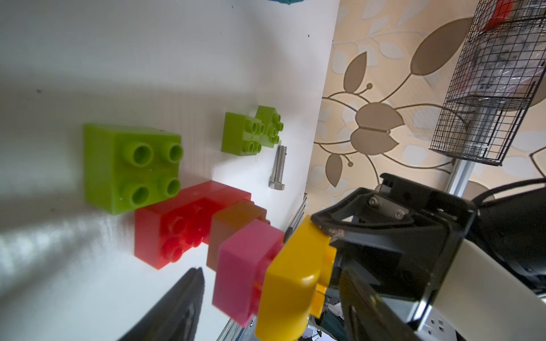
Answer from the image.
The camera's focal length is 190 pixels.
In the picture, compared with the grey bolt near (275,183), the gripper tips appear lower.
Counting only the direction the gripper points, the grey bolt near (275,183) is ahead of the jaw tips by 7.3in.
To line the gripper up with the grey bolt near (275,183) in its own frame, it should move 0.2in to the right and 2.3in down.
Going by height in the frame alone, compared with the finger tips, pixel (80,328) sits lower.
